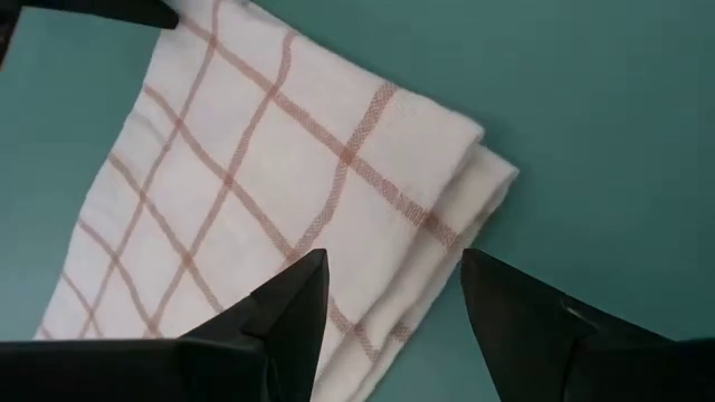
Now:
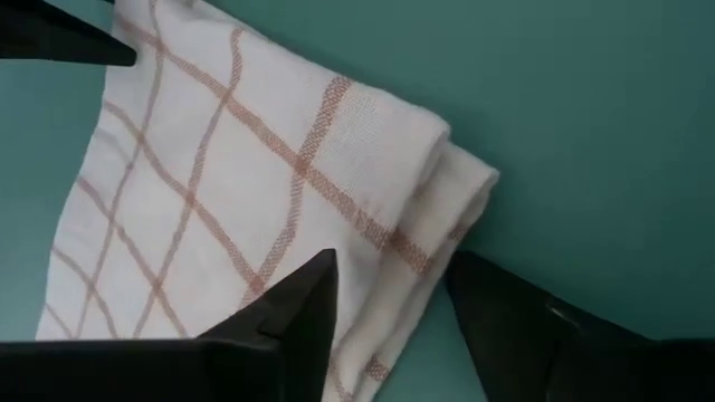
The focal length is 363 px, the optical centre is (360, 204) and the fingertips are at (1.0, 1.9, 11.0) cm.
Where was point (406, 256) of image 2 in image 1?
[437, 234]
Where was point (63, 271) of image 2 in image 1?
[85, 243]
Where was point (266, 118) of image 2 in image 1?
[313, 113]
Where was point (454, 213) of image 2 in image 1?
[479, 201]
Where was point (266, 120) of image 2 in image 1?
[313, 114]
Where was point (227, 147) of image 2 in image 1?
[272, 136]
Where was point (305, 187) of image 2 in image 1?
[349, 173]
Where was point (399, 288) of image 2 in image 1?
[428, 261]
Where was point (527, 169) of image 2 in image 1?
[541, 167]
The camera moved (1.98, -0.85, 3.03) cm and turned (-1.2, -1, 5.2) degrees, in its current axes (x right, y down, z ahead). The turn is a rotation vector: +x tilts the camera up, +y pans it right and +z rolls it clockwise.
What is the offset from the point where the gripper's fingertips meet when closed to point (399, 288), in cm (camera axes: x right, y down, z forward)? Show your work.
In image 1: (428, 261)
Lens distortion: small
With the camera's turn undone = (428, 261) rotated by (1.2, 1, -5.2) degrees = (439, 247)
Disparity in y = 247 - 288 = -41 px
Pixels from centre = 247 - 204 = 43 px
Depth = (focal length * move down - pixels from centre * move ahead) / disparity = (363 * (-0.85) - 43 * 3.03) / (-41) = (-308.55 - 130.29) / (-41) = -438.84 / (-41) = 10.7 cm
Right of the camera = (x - centre x) * depth / focal length = (399 - 360) * 10.7 / 363 = 1.1 cm
Down from the camera = (y - centre y) * depth / focal length = (288 - 204) * 10.7 / 363 = 2.5 cm
From the fingertips = (right, down, depth) - fingertips = (1.1, 2.5, 10.7) - (1.0, 1.9, 11.0) = (0.1, 0.6, -0.3) cm
Between the fingers? yes
